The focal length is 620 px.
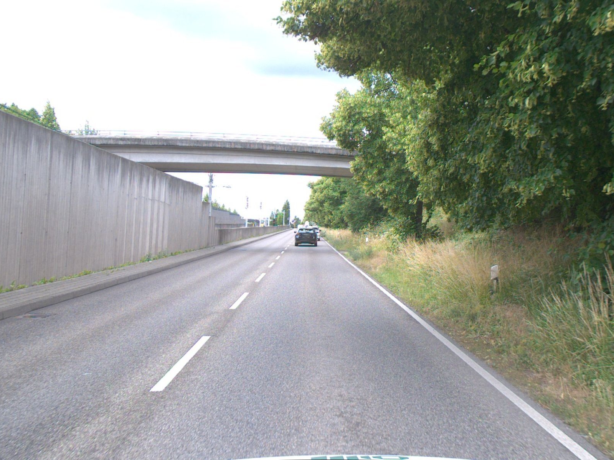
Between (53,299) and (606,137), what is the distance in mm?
9969

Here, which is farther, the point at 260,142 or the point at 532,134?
the point at 260,142

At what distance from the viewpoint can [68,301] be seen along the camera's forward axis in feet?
41.6

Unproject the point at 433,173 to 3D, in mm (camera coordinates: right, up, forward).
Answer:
(2320, 994, 11276)

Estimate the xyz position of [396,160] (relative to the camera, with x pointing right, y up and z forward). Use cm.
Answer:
(314, 233, 2164)

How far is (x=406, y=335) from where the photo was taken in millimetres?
8992

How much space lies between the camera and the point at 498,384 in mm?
6242

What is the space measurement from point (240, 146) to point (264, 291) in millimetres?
23178

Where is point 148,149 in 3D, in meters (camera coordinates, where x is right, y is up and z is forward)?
(-9.60, 4.65, 37.82)

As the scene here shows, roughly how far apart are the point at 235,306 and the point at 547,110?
7.35m

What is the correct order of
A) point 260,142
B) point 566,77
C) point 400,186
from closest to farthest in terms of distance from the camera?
point 566,77
point 400,186
point 260,142

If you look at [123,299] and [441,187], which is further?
[123,299]

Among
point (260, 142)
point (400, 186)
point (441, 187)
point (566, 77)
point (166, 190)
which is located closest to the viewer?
point (566, 77)

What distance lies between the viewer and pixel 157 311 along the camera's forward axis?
37.4 feet

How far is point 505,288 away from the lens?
9.99 m

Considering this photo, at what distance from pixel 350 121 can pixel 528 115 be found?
16701 millimetres

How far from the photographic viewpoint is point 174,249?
27574mm

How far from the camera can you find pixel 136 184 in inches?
833

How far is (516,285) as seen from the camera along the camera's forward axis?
34.5 ft

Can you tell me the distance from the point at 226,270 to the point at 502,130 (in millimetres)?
15314

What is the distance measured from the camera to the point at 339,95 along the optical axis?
23.2 m

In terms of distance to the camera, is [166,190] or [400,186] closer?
[400,186]

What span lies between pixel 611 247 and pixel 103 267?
14.2m
